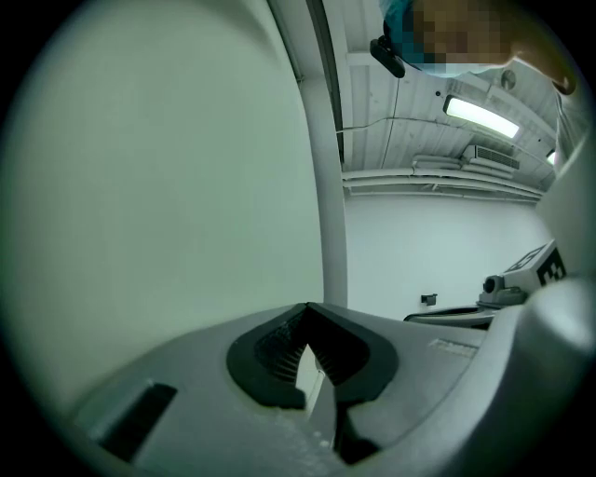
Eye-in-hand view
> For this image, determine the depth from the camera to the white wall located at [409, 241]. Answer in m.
Roughly 1.49 m from the viewpoint.
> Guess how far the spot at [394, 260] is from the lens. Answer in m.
Around 1.48 m.
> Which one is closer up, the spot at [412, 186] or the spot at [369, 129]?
the spot at [369, 129]
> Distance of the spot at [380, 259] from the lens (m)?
It's 1.53 m away.
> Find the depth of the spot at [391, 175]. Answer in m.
Looks like 1.41 m.
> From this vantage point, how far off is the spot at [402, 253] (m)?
The camera is 1.47 m from the spot at [402, 253].
